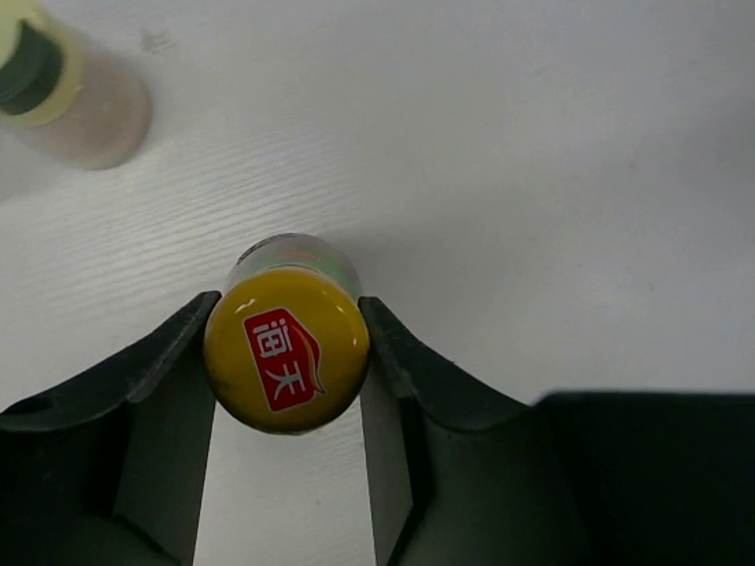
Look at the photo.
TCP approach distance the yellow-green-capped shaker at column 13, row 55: 3.3 in
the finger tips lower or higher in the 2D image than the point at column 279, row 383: higher
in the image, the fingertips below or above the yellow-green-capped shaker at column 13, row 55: below
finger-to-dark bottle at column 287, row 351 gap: 1.8 in
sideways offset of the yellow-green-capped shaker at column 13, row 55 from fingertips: 3.8 in to the left
